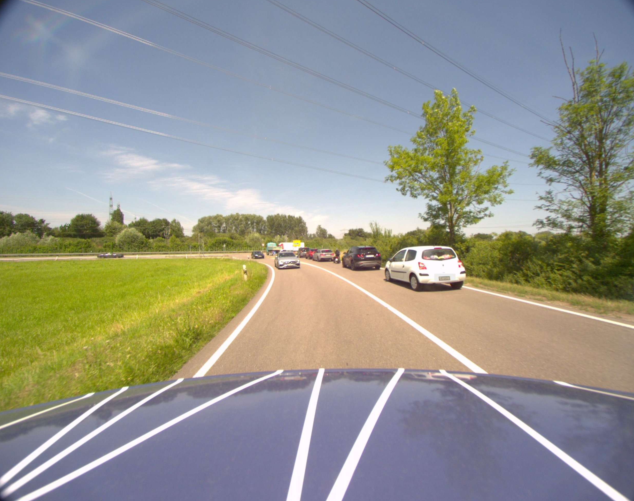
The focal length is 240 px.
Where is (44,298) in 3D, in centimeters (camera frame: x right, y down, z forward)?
(-1379, 243, 1224)

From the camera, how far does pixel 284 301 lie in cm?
771

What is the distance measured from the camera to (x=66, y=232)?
8095cm

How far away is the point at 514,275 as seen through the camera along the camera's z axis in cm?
863

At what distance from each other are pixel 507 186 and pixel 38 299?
25932 mm

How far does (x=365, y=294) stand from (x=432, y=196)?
963 centimetres

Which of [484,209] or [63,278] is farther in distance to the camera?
[63,278]

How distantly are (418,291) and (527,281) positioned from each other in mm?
4536

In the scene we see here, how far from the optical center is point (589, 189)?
22.8ft

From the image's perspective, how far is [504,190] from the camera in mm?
13237

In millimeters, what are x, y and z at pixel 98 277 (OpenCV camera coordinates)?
(-18960, 2365, 20884)

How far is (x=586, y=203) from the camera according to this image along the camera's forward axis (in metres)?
7.05

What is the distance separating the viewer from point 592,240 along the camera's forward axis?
7.12 meters

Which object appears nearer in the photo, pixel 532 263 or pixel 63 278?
pixel 532 263

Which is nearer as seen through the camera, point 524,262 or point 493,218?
point 524,262

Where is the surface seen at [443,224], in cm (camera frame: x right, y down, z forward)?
(837, -169, 1534)

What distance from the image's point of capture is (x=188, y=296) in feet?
40.1

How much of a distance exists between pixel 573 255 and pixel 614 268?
4.51ft

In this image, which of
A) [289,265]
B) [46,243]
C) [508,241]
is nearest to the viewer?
[508,241]

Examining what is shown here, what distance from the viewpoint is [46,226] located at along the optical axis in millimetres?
79290

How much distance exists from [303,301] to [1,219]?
117381mm

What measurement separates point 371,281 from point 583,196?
7627 mm

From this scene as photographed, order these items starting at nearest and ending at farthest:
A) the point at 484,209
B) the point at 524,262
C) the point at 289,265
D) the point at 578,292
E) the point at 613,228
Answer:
1. the point at 578,292
2. the point at 613,228
3. the point at 524,262
4. the point at 484,209
5. the point at 289,265
